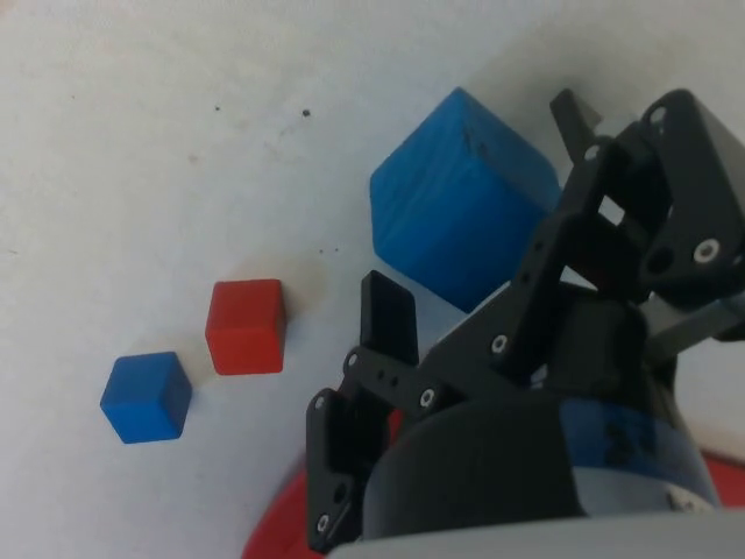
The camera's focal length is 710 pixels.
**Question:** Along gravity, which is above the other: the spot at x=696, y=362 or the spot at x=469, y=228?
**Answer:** Of the spot at x=696, y=362 and the spot at x=469, y=228, the spot at x=469, y=228 is higher.

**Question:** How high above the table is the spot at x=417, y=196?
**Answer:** Measured up from the table, the spot at x=417, y=196 is at 38 millimetres.

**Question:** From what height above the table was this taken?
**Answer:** The lens's height over the table is 230 millimetres.

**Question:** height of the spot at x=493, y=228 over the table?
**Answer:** Relative to the table, the height of the spot at x=493, y=228 is 49 millimetres.

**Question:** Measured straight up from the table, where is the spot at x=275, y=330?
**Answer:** Relative to the table, the height of the spot at x=275, y=330 is 28 millimetres.

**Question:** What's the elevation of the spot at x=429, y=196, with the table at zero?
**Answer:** The spot at x=429, y=196 is 44 millimetres above the table.

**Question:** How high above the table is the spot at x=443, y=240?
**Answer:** Measured up from the table, the spot at x=443, y=240 is at 48 millimetres.

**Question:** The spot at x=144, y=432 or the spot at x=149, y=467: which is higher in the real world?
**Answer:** Of the spot at x=144, y=432 and the spot at x=149, y=467, the spot at x=144, y=432 is higher.

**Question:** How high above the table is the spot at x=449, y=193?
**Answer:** Measured up from the table, the spot at x=449, y=193 is at 47 millimetres.

